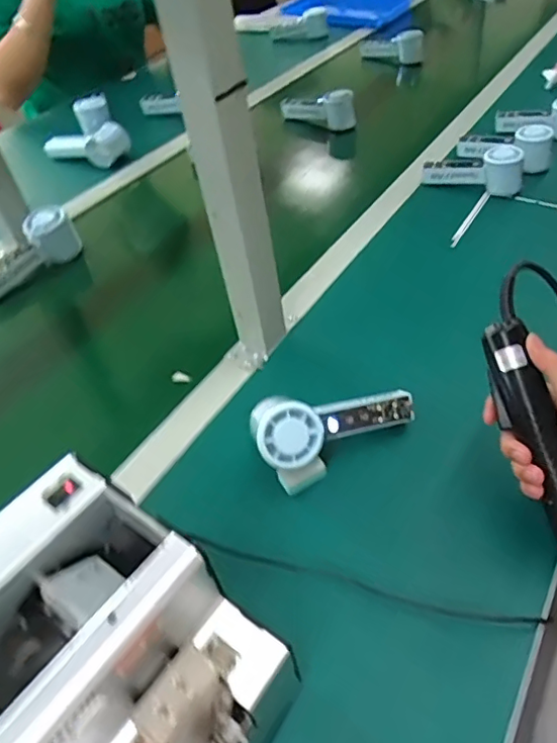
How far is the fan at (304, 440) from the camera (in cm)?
52.9
